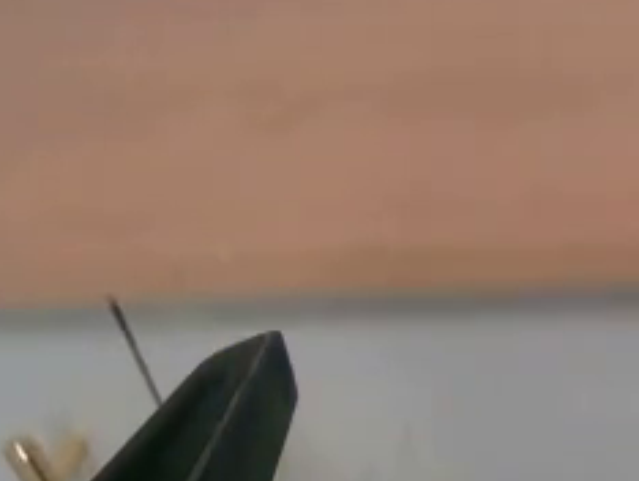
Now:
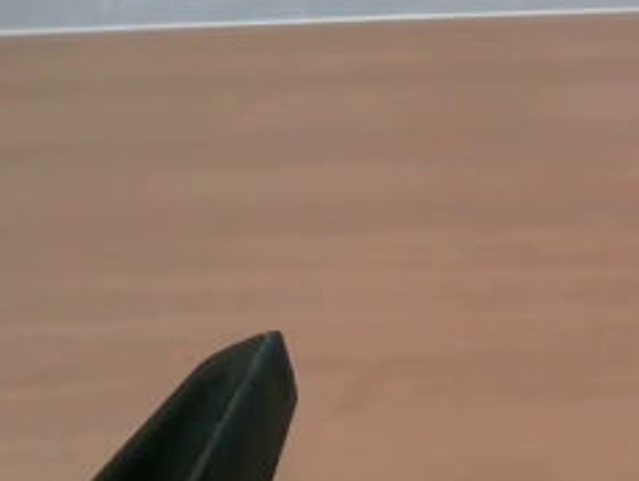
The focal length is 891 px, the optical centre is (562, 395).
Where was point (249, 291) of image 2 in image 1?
[170, 37]
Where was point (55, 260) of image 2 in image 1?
out of view
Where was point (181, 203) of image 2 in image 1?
out of view
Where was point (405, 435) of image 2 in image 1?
[346, 147]
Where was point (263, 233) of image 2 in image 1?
out of view
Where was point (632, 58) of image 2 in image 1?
out of view
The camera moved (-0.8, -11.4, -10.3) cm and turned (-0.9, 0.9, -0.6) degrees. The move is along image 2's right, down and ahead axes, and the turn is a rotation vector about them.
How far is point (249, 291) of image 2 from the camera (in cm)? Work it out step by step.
Same point in image 1: (170, 37)
Lens distortion: small
Without the rotation = (170, 37) rotated by (0.9, -0.9, 0.6) degrees = (154, 14)
Parallax in y = 14 - 291 = -277 px
Pixels from centre = 14 - 395 = -381 px
Depth = (focal length * move down - pixels from centre * move ahead) / parallax = (891 * (-11.4) - (-381) * (-10.3)) / (-277) = (-10157.4 - 3924.3) / (-277) = -14081.7 / (-277) = 50.8 cm
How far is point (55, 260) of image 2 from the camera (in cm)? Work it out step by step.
Same point in image 1: out of view, so can't triangulate
Estimated depth: about 53.2 cm
